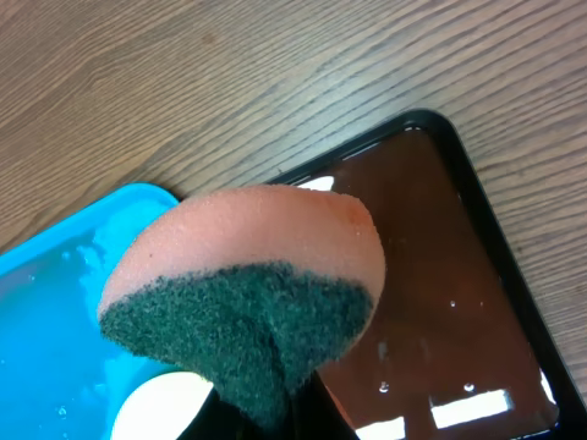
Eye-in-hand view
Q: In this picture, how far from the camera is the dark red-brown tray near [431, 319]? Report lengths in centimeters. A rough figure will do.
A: About 32 cm
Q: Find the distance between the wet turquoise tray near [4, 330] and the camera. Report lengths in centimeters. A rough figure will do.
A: About 41 cm
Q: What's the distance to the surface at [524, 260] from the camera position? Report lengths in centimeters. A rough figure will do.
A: About 30 cm
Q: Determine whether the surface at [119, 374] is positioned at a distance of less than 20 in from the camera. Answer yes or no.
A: Yes
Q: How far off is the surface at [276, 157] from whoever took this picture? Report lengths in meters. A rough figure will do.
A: About 0.33 m
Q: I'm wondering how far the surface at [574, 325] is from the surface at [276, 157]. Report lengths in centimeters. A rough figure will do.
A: About 26 cm
